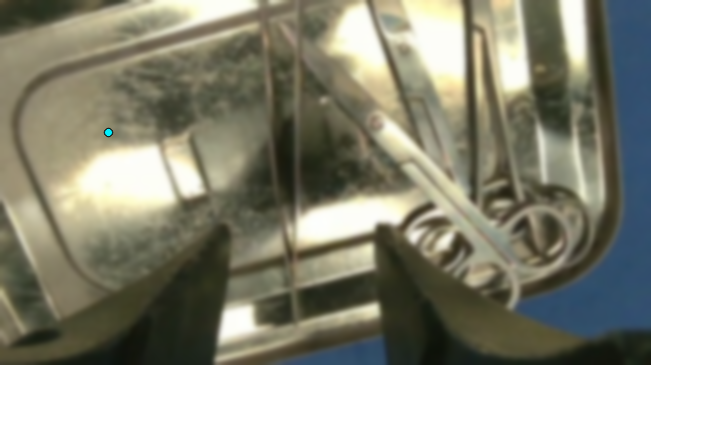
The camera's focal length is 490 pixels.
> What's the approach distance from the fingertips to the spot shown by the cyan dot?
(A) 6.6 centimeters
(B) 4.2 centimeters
(B)
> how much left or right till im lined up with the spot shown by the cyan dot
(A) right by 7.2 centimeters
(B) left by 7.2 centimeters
(B)
